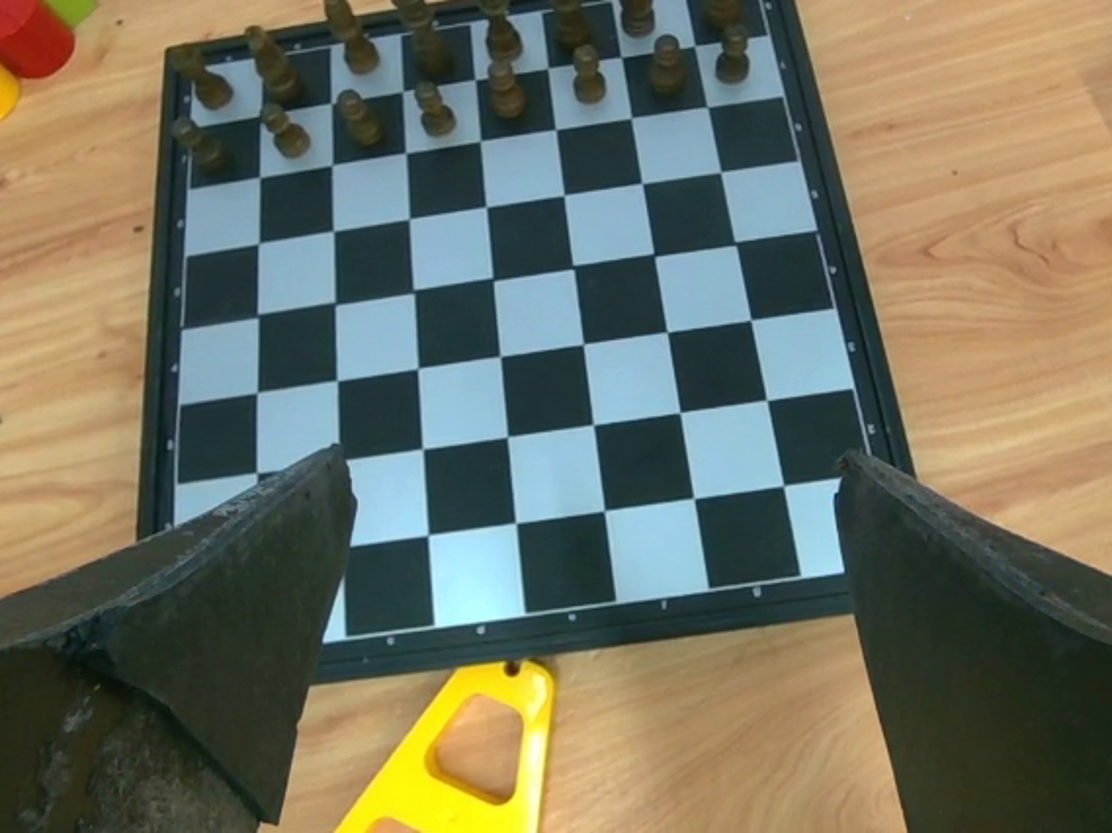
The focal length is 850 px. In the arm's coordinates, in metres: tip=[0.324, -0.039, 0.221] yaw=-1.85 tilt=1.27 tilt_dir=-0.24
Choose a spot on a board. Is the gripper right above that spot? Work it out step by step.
Board: pixel (540, 327)
Going straight down, the gripper lands at: (649, 596)
Error right in the image: about -0.044 m
Error up in the image: about 0.111 m
Image right, in the arm's axes = (cos(yaw), sin(yaw)) = (cos(-1.85), sin(-1.85)) = (-0.276, -0.961)
Image up, in the arm's axes = (-sin(yaw), cos(yaw)) = (0.961, -0.276)
Move = error right * image right + error up * image up = -0.044 * (-0.276, -0.961) + 0.111 * (0.961, -0.276) = (0.119, 0.012) m
Goal = tip + move = (0.324, -0.039) + (0.119, 0.012) = (0.443, -0.027) m
Length of the move = sqrt(0.119^2 + 0.012^2) = 0.120 m
Lined up (within 0.02 m)? 0.120 >= 0.02, so no
